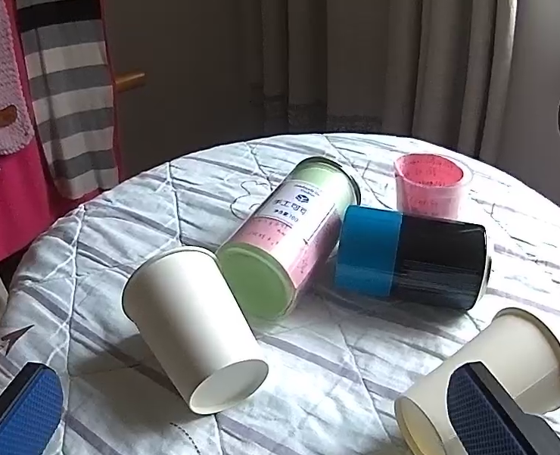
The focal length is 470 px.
additional distance the spot at pixel <116, 225> beyond the spot at pixel <143, 343> (inches) = 4.6
additional distance the spot at pixel <558, 86> beyond the spot at pixel <319, 395> (inches) = 20.2
additional distance the spot at pixel <87, 249> beyond the spot at pixel <220, 355> (inches) = 6.1
the spot at pixel <350, 444> range from camera (inches) = 10.0
